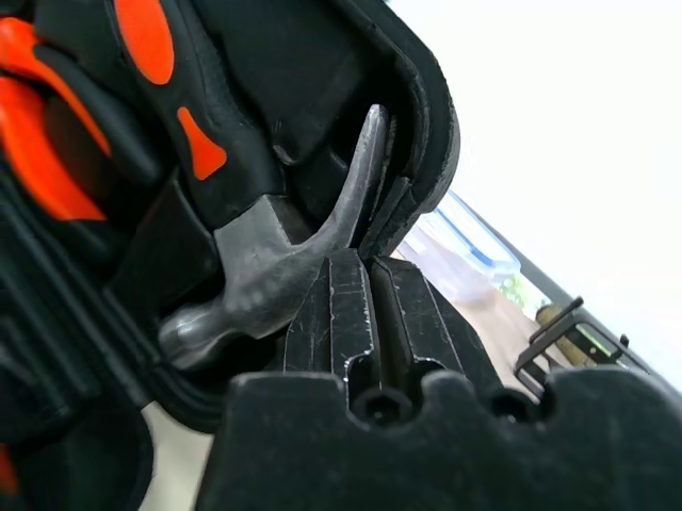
1. Quick one: how much further out is point (x=123, y=54) than point (x=341, y=53)?
A) 2.8 cm
B) 4.6 cm
A
2. What distance is point (x=179, y=82) from the camera at?
A) 97.9 cm
B) 50.9 cm
C) 26.5 cm
D) 13.8 cm
D
3. Point (x=36, y=313) or point (x=400, y=399), which one's closer?
A) point (x=400, y=399)
B) point (x=36, y=313)
A
